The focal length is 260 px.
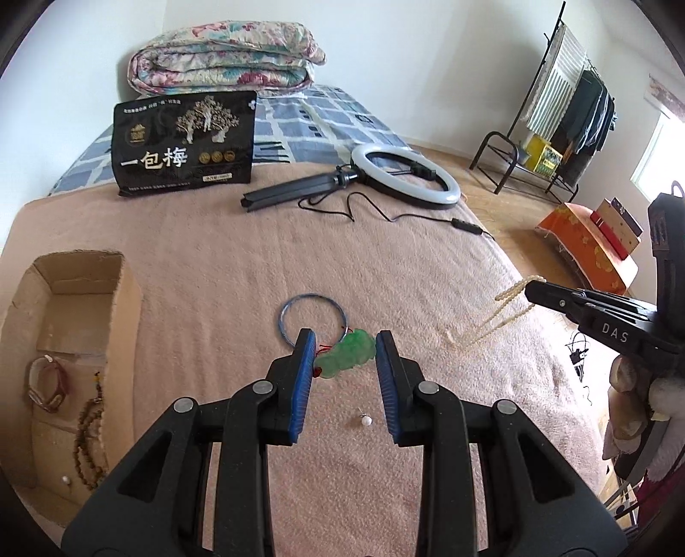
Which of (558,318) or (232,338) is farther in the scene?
(558,318)

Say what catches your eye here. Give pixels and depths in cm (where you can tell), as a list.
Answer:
- black snack bag (184, 146): 31.3 cm
- blue bangle (315, 295)
- pink blanket (385, 266): 34.5 cm
- strand (511, 293)
- small pearl stud (366, 421): 20.4 cm
- green jade pendant (348, 354): 11.6 cm

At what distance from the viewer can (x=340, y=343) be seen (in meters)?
0.120

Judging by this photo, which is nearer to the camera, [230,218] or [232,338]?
[232,338]

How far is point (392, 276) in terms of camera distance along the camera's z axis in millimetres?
336

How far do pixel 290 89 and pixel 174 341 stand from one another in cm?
98.3

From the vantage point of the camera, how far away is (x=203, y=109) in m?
0.292

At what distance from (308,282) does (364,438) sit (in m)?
0.176

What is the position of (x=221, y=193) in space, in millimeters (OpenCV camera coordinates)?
(-186, -117, 364)

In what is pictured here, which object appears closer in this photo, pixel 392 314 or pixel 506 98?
pixel 392 314

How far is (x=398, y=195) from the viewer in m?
0.459

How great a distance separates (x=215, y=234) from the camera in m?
0.310

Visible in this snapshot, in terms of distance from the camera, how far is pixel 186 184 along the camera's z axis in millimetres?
341

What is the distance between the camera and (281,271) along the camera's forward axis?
0.298 m

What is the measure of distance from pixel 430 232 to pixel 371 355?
352 millimetres

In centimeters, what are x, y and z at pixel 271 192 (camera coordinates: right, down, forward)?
(-10.2, -11.0, 35.8)

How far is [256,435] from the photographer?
55 millimetres

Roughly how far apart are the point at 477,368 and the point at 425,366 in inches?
2.91
